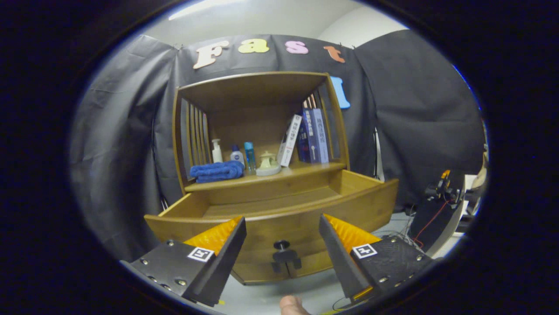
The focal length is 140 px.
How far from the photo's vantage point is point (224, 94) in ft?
1.556

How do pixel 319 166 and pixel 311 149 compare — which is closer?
pixel 319 166

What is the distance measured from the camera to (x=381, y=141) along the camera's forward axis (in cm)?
96.6

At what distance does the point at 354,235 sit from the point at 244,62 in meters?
1.099

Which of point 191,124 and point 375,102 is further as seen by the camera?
point 375,102

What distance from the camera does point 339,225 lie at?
115 millimetres

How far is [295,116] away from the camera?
0.603 metres

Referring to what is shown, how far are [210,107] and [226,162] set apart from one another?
36.4 centimetres

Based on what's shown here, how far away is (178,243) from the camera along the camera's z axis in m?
0.064

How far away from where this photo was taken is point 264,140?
74.8cm

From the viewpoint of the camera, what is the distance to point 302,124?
61.2 centimetres

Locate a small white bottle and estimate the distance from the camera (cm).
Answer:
[237,155], 66.2 cm

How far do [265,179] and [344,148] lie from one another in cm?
27.9

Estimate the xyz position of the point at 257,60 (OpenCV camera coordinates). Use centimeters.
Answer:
(-17.0, -81.5, 72.8)

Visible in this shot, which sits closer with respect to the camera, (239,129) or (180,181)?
(180,181)

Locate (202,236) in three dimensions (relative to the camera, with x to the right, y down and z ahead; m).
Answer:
(-0.066, 0.070, 0.091)

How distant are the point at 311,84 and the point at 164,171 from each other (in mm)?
911

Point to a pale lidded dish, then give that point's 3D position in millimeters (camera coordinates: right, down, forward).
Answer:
(268, 164), at (-44, 6, 473)

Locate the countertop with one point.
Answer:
[301,169]

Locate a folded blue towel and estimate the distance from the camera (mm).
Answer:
[217, 171], 429 mm

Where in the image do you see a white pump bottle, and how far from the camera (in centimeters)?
(216, 151), 63.6 centimeters

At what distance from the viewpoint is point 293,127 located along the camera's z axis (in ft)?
1.964
